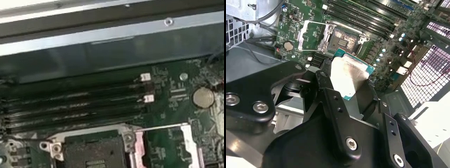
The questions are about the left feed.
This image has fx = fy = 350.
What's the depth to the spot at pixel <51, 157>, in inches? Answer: Approx. 12.9 in.
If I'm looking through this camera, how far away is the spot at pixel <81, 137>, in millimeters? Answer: Approx. 334 mm.
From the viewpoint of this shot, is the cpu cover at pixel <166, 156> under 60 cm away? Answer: Yes.
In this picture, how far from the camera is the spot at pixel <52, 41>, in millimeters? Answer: Approx. 196 mm.
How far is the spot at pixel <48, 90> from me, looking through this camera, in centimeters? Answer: Approx. 34.0 cm.
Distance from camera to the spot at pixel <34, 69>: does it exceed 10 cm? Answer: Yes.
